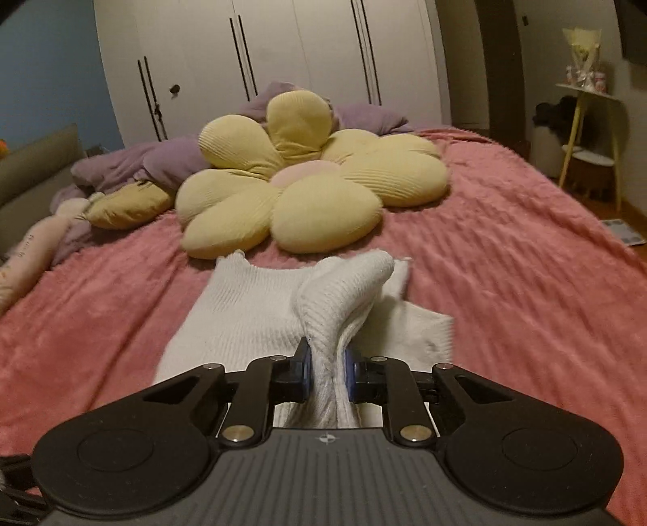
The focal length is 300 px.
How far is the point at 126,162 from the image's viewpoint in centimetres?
85.1

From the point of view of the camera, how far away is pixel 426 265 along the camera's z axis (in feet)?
1.002

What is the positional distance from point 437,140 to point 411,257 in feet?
1.910

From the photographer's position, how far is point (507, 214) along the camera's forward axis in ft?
1.170

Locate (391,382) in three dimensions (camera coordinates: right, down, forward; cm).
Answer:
(1.8, 3.1, 8.1)

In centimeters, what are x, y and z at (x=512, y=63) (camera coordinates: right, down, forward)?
(185.4, -209.2, 204.3)

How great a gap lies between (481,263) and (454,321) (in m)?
0.089

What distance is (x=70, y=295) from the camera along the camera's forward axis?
463mm

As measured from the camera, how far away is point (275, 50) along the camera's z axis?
1567 mm

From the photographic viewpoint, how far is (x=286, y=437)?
0.182 ft

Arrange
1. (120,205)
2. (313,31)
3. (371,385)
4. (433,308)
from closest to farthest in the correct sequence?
(371,385), (433,308), (120,205), (313,31)

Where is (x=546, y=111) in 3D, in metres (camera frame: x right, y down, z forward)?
(1.500, -1.107, 1.434)

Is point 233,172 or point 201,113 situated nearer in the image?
point 233,172

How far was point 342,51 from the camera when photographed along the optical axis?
1.554m

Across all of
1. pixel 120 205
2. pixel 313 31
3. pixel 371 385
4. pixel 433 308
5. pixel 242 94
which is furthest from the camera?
pixel 242 94

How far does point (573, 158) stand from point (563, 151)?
0.180 metres

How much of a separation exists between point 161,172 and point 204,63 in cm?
157.2

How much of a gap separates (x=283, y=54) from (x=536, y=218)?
6.309 feet

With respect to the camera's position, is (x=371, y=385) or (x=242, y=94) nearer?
(x=371, y=385)

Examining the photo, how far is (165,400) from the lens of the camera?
70 mm

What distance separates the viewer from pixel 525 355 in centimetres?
19.3

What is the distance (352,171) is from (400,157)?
0.272 ft

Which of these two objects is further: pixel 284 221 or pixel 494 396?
pixel 284 221
